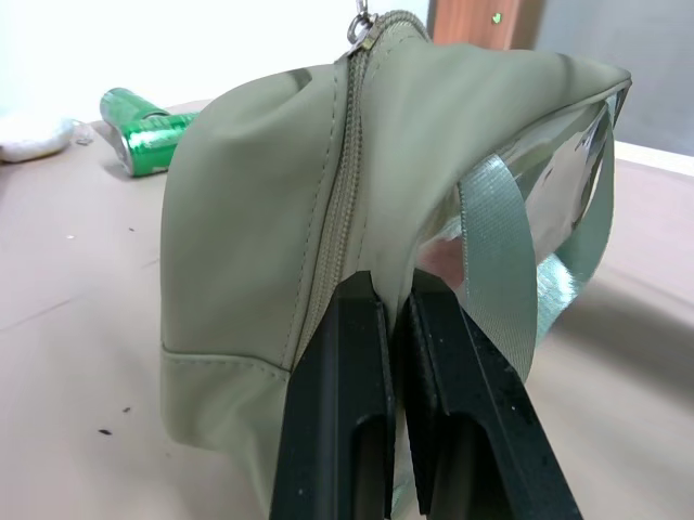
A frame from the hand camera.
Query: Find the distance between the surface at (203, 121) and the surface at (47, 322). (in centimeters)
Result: 21.7 cm
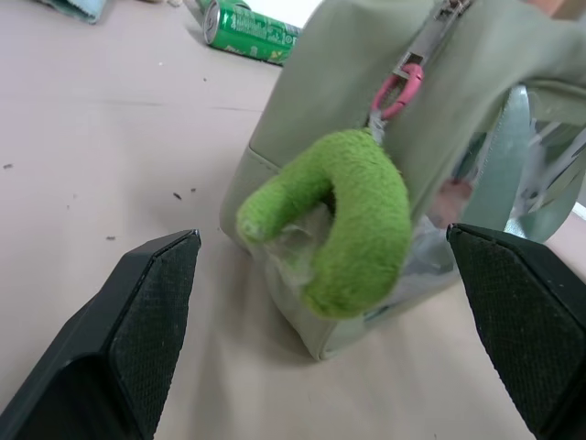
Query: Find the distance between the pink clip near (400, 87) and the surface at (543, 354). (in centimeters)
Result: 8.9 cm
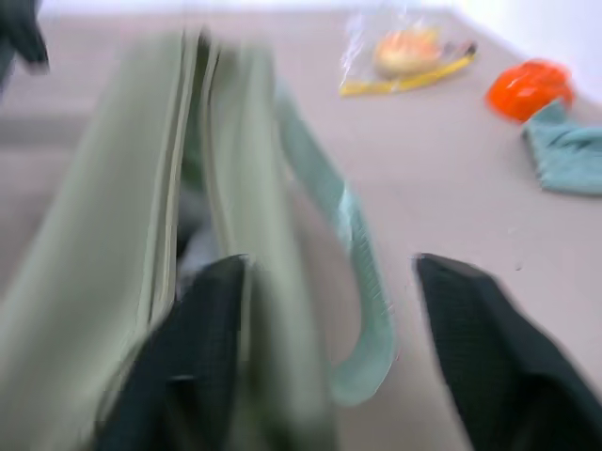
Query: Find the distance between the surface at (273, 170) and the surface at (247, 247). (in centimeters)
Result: 2.8 cm
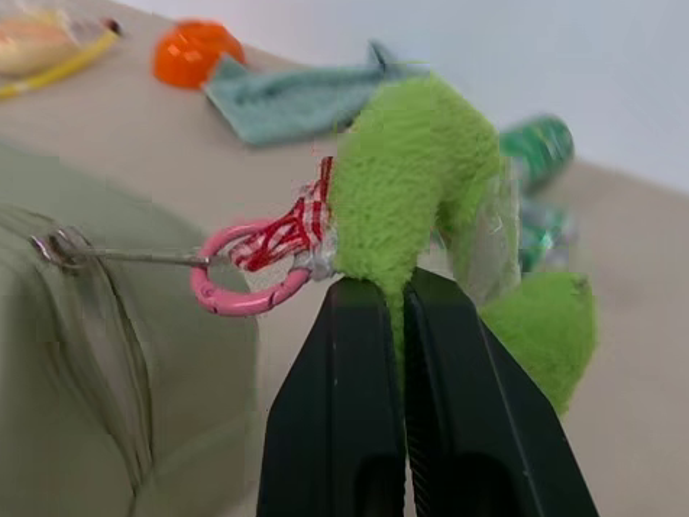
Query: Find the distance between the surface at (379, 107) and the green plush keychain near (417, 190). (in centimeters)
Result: 1.9 cm
